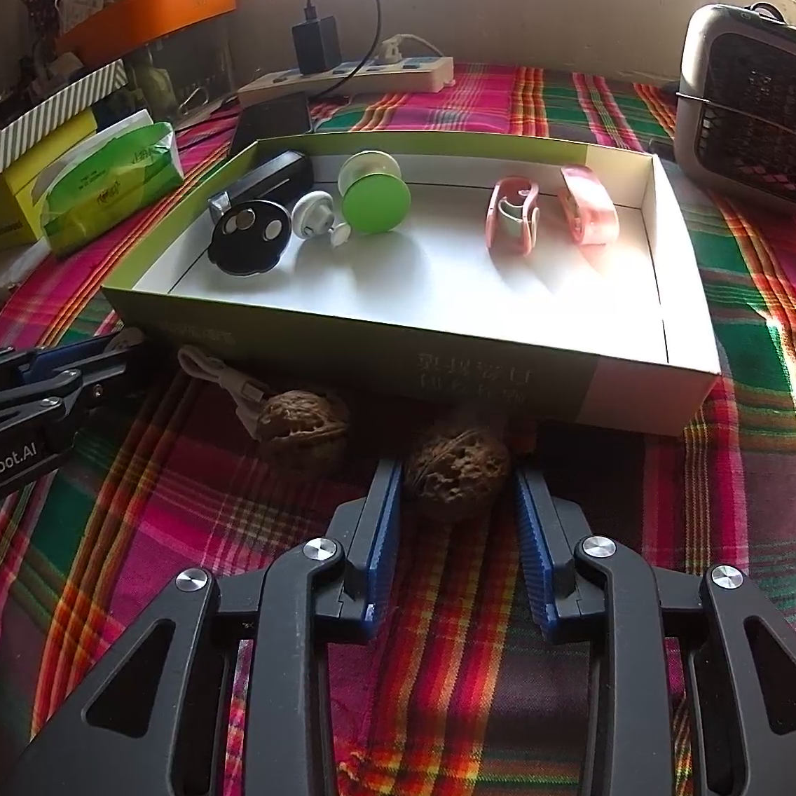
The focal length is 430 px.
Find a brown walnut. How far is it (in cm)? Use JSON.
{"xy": [457, 481], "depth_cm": 10.7}
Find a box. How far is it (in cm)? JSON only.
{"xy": [387, 358], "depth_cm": 12.7}
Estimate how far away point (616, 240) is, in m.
0.20
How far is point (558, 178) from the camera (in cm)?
21.4
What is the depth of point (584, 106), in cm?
34.9
